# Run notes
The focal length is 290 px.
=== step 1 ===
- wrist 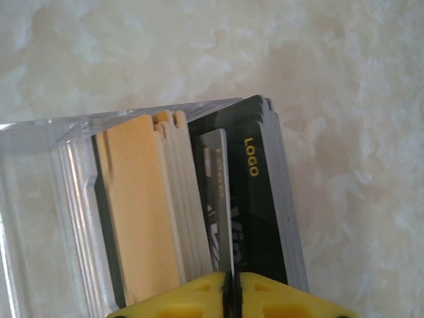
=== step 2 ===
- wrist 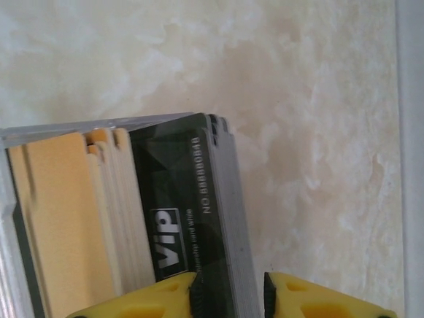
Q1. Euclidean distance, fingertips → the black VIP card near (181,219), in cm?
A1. roughly 3.1 centimeters

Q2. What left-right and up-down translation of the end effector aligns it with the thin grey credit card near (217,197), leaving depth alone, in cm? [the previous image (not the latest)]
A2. Roughly 0.6 centimeters left and 1.7 centimeters up.

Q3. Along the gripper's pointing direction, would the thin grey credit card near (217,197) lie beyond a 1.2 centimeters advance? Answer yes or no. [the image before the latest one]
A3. yes

